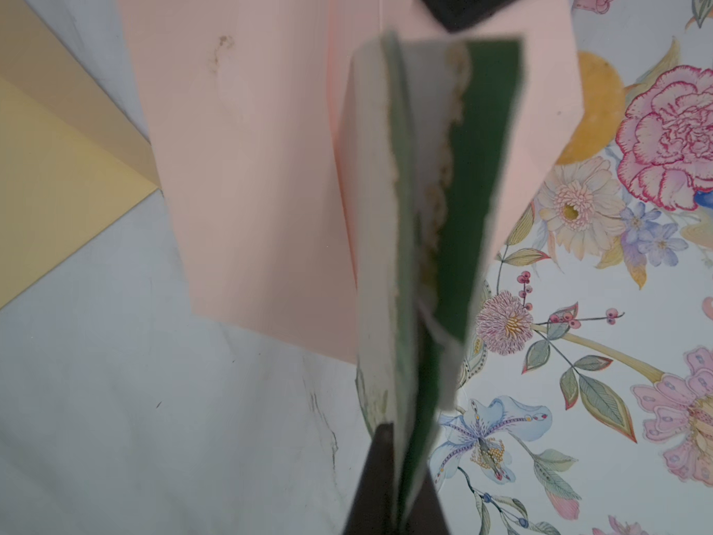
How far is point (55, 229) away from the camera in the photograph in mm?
175

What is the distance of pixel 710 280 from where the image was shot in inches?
13.80

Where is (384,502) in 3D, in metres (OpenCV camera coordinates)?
(0.006, 0.042, 0.070)

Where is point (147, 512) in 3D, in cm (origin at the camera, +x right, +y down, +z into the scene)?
(-13.9, 15.3, 26.1)

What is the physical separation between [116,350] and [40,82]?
0.416 ft

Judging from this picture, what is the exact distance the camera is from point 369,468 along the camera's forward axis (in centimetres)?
8.0

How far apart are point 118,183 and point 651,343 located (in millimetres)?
532

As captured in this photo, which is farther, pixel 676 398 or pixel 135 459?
pixel 676 398

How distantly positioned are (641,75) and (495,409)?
18.78 inches

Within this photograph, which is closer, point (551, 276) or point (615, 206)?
point (615, 206)

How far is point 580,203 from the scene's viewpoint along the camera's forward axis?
444 mm

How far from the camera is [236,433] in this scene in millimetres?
287

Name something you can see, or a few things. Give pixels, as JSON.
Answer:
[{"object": "folded letter paper", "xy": [468, 175]}]

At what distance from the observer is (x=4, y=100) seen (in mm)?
150

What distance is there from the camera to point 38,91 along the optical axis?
0.15 metres

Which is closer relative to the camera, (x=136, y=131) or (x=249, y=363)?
(x=136, y=131)

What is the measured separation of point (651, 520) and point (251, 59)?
0.58m

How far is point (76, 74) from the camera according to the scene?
160 millimetres
